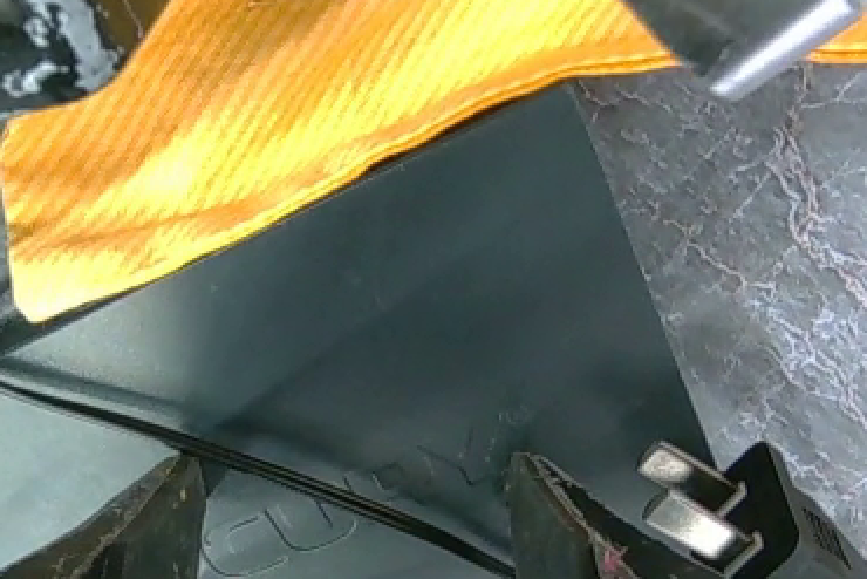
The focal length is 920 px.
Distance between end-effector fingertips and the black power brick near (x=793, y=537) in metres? about 0.066 m
